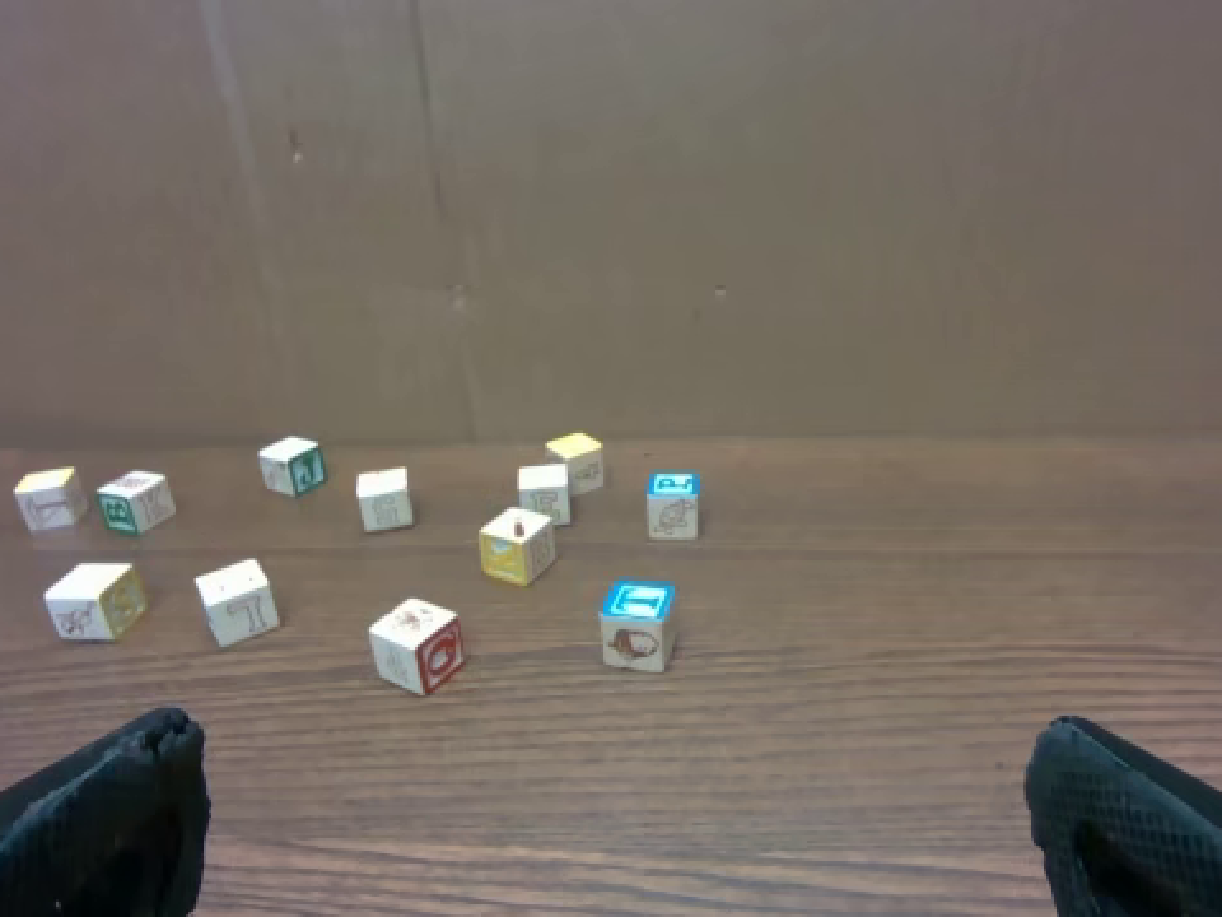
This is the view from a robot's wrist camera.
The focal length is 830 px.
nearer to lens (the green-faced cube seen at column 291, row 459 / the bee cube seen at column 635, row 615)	The bee cube
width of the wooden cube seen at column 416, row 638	4.4 cm
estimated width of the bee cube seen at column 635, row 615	3.4 cm
